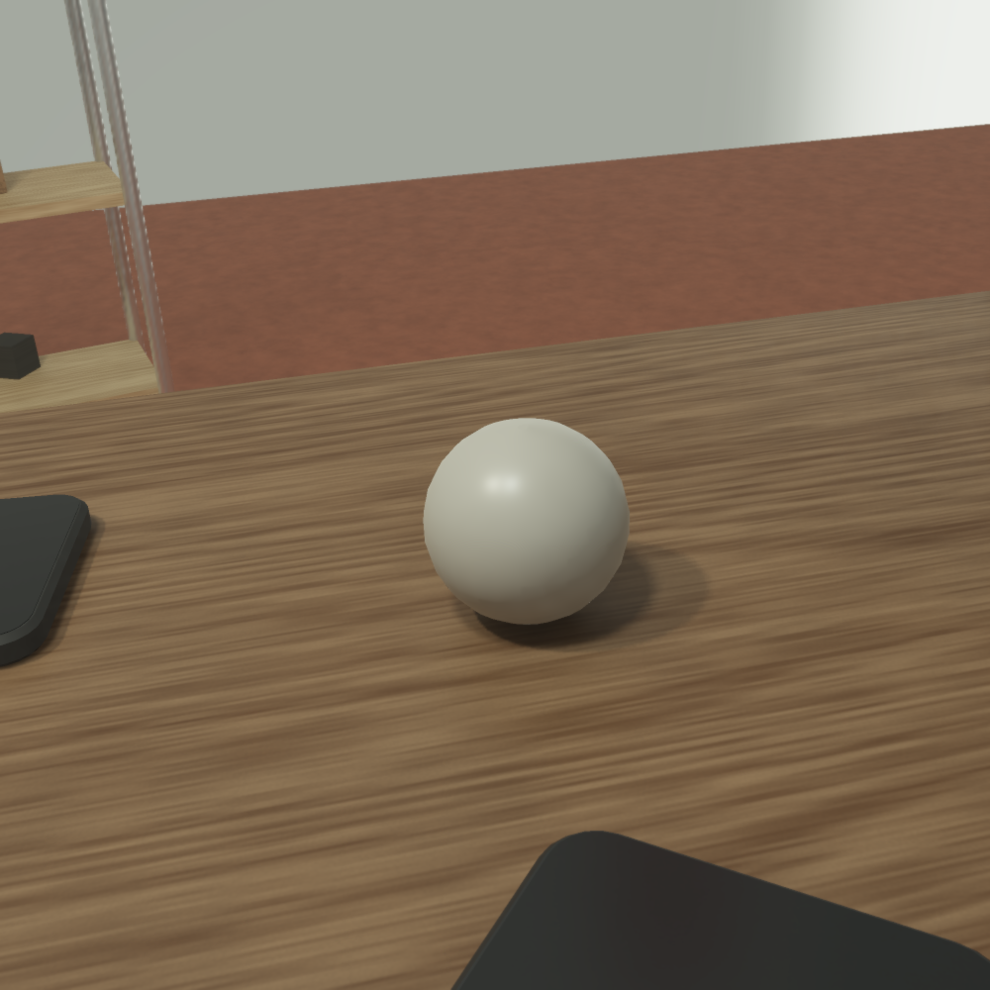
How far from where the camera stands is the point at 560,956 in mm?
190

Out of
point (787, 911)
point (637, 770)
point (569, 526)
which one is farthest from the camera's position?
point (569, 526)

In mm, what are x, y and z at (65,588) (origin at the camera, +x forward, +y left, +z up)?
(307, 107, -23)

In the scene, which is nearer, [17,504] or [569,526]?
[569,526]

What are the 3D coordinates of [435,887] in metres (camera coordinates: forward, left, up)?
(0.216, 0.010, -0.069)

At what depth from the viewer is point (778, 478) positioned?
348mm

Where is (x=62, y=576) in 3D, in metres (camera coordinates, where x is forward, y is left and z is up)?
(0.306, 0.107, -0.020)

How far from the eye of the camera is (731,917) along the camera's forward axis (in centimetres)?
19.6

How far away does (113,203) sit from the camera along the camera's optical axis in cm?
144.4

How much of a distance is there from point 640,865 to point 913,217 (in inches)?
159.96

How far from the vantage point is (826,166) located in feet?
15.047

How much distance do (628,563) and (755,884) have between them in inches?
4.64

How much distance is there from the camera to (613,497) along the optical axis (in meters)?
0.270

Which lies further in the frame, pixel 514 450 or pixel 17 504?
pixel 17 504

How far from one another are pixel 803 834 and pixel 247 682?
122mm

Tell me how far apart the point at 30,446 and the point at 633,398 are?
0.193m

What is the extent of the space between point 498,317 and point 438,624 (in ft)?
9.881

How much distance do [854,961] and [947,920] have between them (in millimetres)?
26

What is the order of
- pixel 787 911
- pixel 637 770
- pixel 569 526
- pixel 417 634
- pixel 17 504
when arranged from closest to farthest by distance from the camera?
pixel 787 911 < pixel 637 770 < pixel 569 526 < pixel 417 634 < pixel 17 504

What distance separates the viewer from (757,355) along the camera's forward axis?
0.431 m

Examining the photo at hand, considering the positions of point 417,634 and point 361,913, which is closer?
point 361,913

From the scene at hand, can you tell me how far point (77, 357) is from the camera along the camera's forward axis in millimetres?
1665

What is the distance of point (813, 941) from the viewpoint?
0.191 meters
